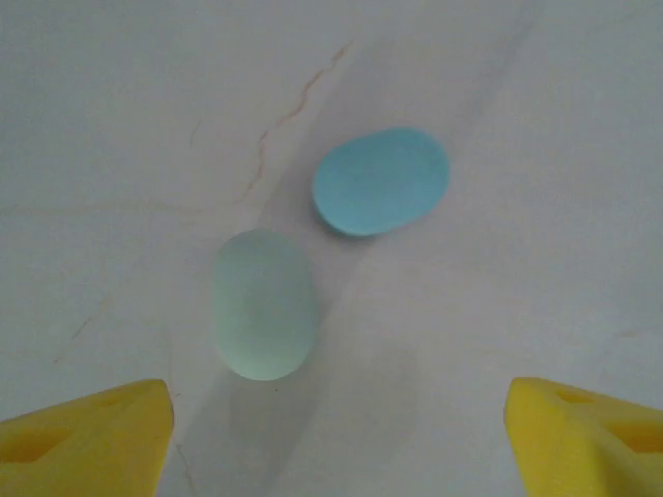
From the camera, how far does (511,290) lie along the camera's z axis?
7.34 inches

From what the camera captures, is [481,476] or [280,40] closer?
[481,476]

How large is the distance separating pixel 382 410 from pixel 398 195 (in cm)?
9.3

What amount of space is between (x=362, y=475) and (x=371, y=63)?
0.193 metres

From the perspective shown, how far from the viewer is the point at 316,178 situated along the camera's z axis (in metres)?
0.170

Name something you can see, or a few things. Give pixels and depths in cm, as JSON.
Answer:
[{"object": "worktop", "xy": [124, 124], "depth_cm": 19.7}, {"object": "mint case", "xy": [262, 304], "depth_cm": 18.0}, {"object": "blue case", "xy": [382, 193], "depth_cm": 16.8}]

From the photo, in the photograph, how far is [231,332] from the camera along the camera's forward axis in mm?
175

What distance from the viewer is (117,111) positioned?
19.8 centimetres

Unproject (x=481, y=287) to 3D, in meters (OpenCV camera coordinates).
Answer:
(0.068, 0.018, 0.186)

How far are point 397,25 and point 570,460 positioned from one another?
208mm

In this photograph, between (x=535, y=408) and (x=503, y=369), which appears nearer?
(x=535, y=408)

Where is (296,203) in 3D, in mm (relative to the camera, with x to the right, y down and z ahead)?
(-17, -21, 192)

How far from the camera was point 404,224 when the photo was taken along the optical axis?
191mm

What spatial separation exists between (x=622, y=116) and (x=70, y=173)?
273mm

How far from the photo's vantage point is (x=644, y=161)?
0.200 m

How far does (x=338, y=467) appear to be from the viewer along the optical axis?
0.561 feet

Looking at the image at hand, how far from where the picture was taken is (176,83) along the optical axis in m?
0.201
